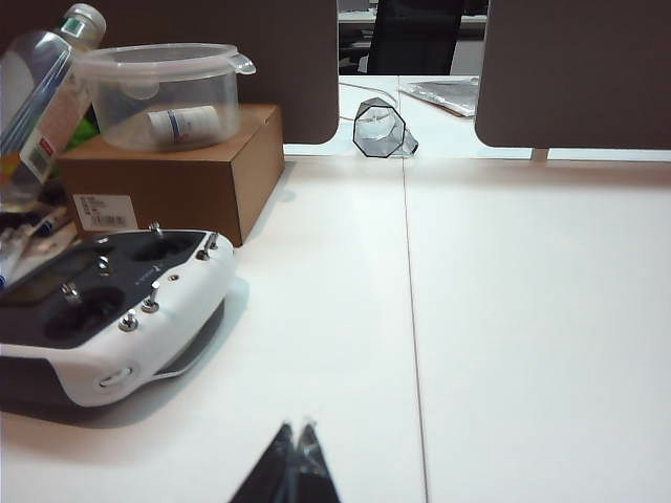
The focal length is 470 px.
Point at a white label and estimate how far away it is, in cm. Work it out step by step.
Location: (103, 212)
Opposite edges: (78, 212), (133, 212)
Size in the image = 133 − 78 = 55 px
Physical size ≈ 5.9 cm
Depth = focal length × physical size / size in the image = 470 × 5.9 / 55 = 50.4 cm
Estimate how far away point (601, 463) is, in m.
0.271
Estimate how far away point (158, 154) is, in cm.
46.9
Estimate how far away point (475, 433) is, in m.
0.291
